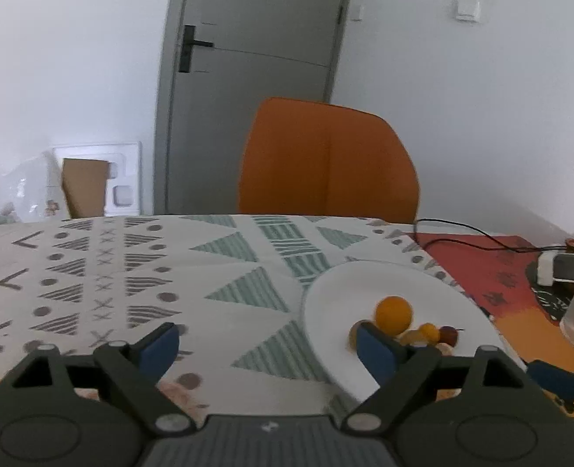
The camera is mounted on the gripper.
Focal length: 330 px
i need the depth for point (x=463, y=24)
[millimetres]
It's about 811 millimetres away.
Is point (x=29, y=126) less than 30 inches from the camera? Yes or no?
no
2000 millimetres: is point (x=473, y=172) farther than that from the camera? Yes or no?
no
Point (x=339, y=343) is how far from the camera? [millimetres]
Looks like 263 millimetres.
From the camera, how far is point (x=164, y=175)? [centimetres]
Around 154.5 centimetres.
